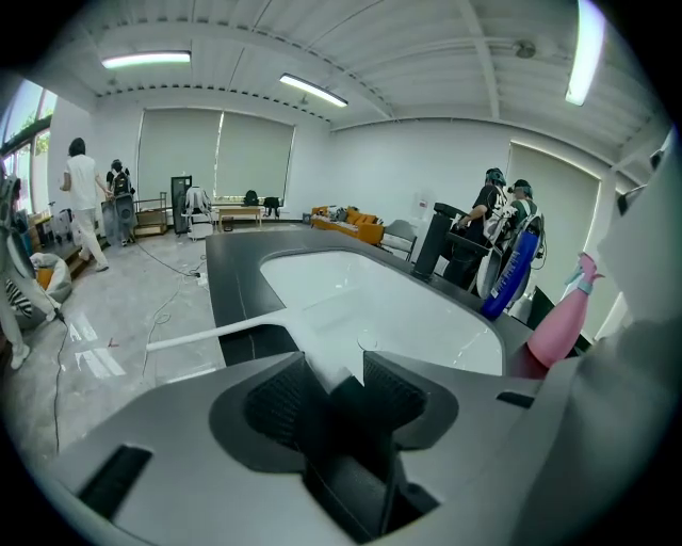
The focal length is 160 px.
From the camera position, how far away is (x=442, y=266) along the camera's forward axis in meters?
2.493

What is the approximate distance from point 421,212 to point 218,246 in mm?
2969

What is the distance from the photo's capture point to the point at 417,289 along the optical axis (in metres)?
0.339

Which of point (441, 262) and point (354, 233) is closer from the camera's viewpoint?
point (441, 262)

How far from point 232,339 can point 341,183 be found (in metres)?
4.582

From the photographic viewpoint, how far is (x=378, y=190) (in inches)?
128.12

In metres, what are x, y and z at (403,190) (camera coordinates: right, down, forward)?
(1.254, -1.646, 2.862)

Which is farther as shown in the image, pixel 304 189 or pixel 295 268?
pixel 304 189

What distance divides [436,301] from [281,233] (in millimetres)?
479

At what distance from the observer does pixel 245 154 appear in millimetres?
2971

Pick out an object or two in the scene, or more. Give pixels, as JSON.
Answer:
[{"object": "ribbed white ceiling", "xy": [405, 53]}, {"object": "orange sofa", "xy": [348, 223]}]

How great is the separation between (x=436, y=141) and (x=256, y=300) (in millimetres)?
3601

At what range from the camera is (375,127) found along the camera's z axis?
2.884m

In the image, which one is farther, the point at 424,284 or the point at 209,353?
the point at 209,353

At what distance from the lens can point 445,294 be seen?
1.056 feet

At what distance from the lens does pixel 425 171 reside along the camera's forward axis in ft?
8.039

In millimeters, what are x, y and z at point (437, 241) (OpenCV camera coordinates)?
(229, -75, 341)

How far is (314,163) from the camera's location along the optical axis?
409.2 centimetres
